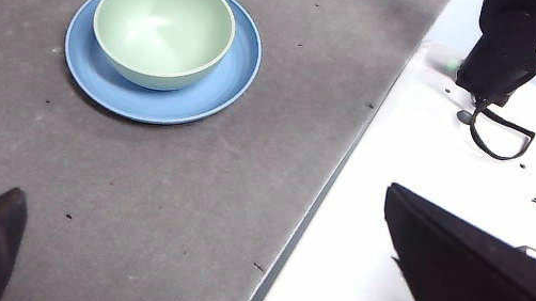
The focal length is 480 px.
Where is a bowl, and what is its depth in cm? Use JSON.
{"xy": [162, 26], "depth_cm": 53.0}
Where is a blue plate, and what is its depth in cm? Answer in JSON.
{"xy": [193, 103], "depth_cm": 48.2}
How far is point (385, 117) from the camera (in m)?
0.511
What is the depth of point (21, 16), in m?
0.542
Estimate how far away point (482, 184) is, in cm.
46.9
